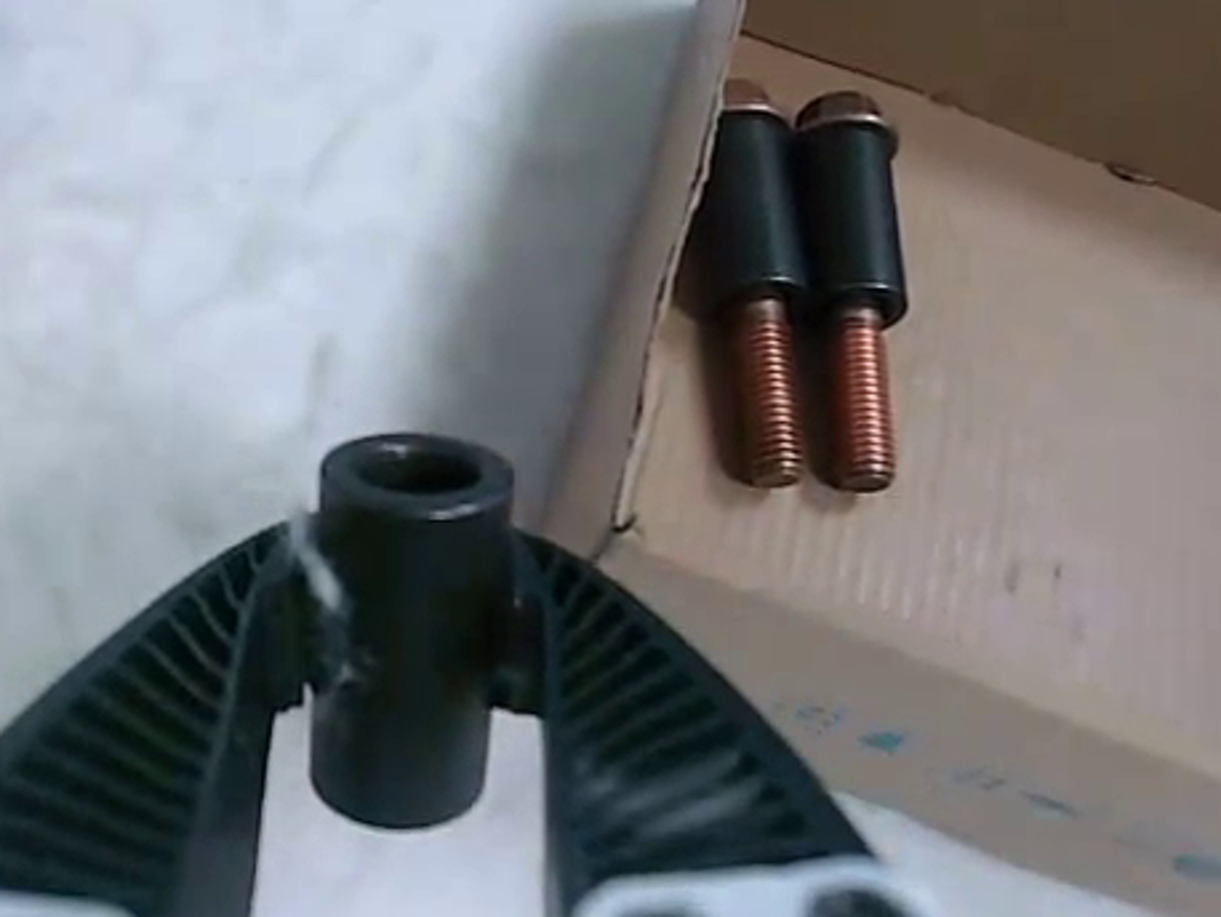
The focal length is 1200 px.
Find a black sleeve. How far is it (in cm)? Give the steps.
Location: (411, 654)
Endpoints: (414, 435), (414, 827)
Apparent size = 827 − 435 = 392 px
Physical size ≈ 4.1 cm
Distance = focal length × physical size ÷ apparent size = 1200 × 4.1 ÷ 392 = 12.6 cm
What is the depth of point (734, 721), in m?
0.099
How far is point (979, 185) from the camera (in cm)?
24.8
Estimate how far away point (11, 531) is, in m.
0.179
